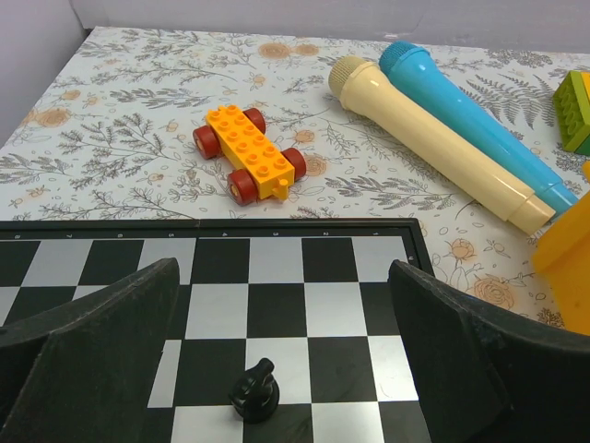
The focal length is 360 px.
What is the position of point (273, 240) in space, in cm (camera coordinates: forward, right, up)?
(25.1, -1.0, -1.1)

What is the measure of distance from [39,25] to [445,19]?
485 mm

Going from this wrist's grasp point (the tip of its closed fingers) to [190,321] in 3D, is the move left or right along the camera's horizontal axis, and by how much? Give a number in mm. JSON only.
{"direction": "left", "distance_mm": 56}

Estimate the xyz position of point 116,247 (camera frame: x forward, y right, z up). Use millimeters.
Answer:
(244, -116, -16)

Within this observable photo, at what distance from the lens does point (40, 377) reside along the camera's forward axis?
0.218 feet

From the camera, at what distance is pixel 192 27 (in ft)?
1.540

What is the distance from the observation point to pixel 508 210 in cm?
27.8

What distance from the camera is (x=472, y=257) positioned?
0.271 m

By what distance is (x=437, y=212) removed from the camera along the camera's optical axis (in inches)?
11.64

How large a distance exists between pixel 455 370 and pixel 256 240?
173mm

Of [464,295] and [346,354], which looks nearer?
[464,295]

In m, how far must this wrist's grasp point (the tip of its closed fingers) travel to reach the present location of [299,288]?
0.083

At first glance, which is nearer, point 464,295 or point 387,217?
point 464,295

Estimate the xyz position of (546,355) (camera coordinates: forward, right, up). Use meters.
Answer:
(0.061, 0.044, -0.022)

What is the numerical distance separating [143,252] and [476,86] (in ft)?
1.294

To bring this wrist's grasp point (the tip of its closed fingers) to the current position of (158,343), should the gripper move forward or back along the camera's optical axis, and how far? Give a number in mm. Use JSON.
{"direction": "back", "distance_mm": 23}

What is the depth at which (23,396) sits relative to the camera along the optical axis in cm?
6.3

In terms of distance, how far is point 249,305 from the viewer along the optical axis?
0.725 feet

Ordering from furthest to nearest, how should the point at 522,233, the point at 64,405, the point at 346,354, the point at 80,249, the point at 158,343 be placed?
the point at 522,233, the point at 80,249, the point at 346,354, the point at 158,343, the point at 64,405

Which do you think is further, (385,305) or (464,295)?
(385,305)

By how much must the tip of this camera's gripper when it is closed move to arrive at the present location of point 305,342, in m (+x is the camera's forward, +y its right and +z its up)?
(0.059, 0.012, -0.050)

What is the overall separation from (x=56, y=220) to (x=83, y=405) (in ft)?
0.811

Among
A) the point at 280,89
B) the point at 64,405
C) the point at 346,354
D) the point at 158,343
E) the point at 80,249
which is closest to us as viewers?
the point at 64,405

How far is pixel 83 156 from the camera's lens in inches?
12.75

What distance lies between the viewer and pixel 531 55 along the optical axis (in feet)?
1.486

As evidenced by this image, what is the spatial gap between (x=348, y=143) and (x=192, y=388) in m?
0.248

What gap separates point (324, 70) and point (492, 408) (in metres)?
0.405
